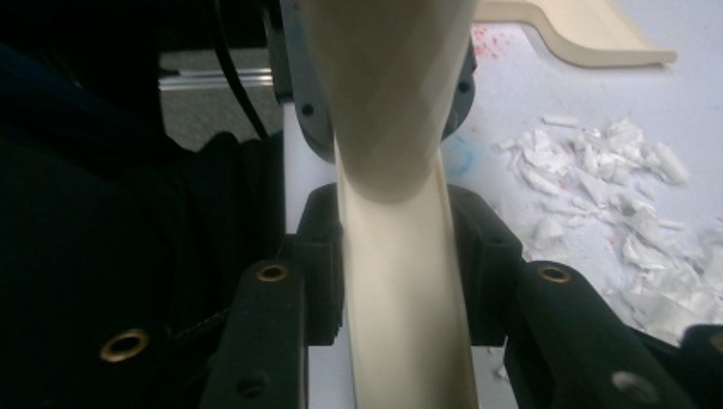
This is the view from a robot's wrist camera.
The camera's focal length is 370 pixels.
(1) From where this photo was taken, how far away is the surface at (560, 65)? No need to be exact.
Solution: Looks like 0.32 metres.
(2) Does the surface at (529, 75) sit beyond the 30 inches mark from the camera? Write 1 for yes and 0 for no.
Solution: 0
